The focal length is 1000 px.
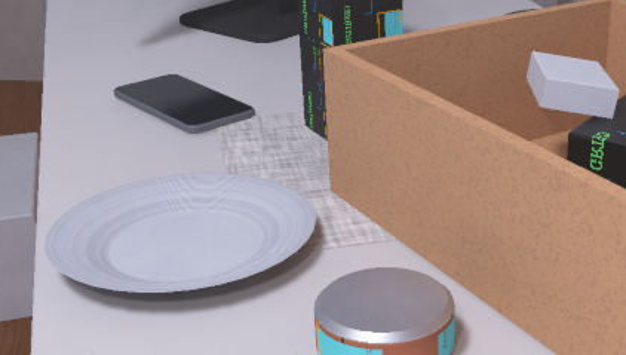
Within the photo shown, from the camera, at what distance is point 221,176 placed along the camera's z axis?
0.818 metres

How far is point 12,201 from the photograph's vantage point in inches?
90.20

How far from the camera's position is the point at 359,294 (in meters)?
0.604

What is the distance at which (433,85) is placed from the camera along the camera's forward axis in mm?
825

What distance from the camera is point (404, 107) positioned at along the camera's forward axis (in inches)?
27.05

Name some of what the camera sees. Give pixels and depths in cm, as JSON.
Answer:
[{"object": "can", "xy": [384, 324], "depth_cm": 57.2}, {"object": "box", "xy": [571, 85], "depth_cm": 72.3}]

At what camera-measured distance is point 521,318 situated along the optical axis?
615mm

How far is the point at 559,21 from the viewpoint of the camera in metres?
0.865

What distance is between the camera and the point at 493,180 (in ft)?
1.999

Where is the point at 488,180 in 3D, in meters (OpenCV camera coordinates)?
(0.109, 0.002, 0.614)
